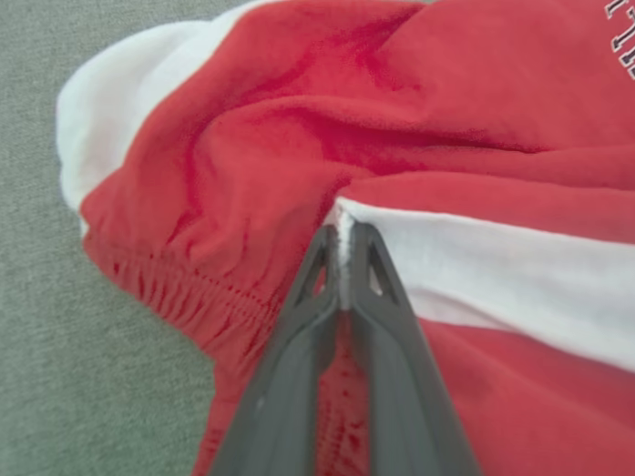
* **camera range to the garment at [530, 152] (centimeters):** 14.1
* **the spot at pixel [621, 201] distance from the garment at [530, 152] (centimeters):** 3.3
* **the spot at pixel [302, 326] depth estimate (centimeters):** 7.9
* **depth at the spot at pixel [599, 61] (centimeters):** 16.4
* **the spot at pixel [1, 270] depth estimate (centimeters):** 12.4
* **camera-to-spot at pixel [41, 148] distance (centimeters):** 14.4
* **the spot at pixel [621, 201] camera range (centimeters):** 11.9
* **the spot at pixel [386, 126] camera depth (centimeters):** 12.9
